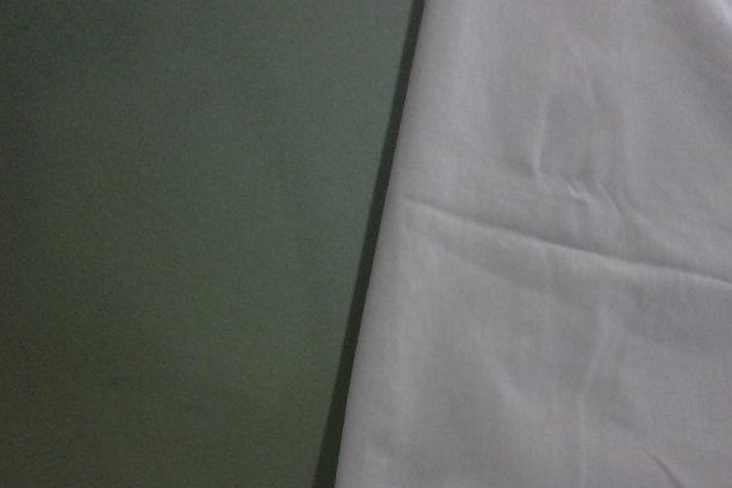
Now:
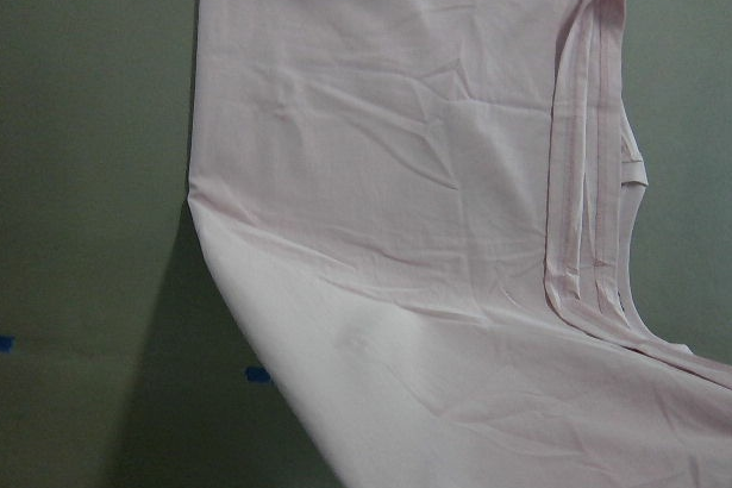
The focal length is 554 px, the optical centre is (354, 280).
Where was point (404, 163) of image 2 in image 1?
out of view
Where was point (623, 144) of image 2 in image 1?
out of view
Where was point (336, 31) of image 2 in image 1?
out of view
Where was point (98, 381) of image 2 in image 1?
out of view
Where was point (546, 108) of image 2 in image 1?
out of view
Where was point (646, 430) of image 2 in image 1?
out of view
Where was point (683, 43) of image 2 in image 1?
out of view
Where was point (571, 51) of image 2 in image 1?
out of view
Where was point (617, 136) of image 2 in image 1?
out of view
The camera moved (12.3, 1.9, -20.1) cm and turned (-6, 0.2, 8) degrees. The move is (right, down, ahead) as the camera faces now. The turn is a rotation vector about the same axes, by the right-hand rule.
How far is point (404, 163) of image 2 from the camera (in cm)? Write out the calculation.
Match in image 1: out of view, so can't triangulate
Depth by eye: about 40.1 cm
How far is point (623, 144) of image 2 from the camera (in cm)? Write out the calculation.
Match in image 1: out of view, so can't triangulate
Depth by eye: about 44.6 cm
